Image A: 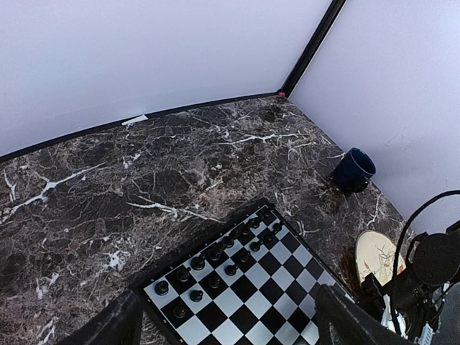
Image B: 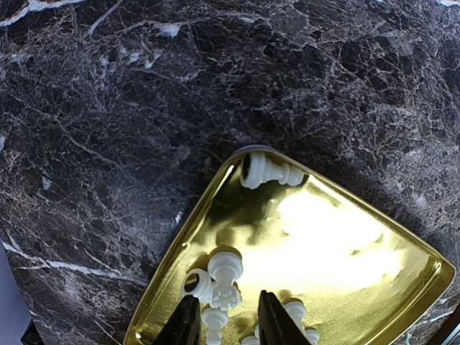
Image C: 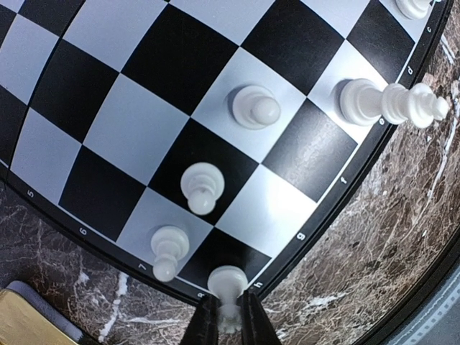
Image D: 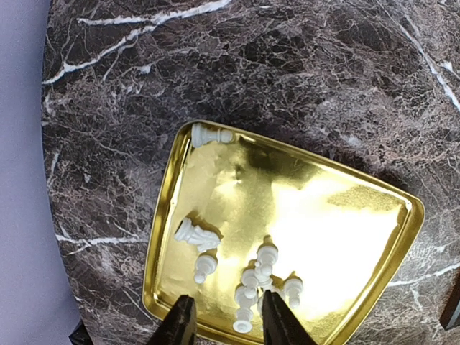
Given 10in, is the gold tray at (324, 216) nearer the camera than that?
Yes
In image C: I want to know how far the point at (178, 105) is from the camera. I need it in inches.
3in
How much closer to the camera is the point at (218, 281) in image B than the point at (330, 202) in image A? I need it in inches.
17in
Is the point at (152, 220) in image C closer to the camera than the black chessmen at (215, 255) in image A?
Yes
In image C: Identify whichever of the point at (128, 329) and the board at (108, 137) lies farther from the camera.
The point at (128, 329)
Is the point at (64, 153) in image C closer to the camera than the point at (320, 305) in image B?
Yes
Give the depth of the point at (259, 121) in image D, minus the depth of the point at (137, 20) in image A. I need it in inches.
-7in
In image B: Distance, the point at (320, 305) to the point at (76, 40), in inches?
8in
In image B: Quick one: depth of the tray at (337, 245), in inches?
4in
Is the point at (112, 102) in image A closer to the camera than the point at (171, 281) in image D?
No
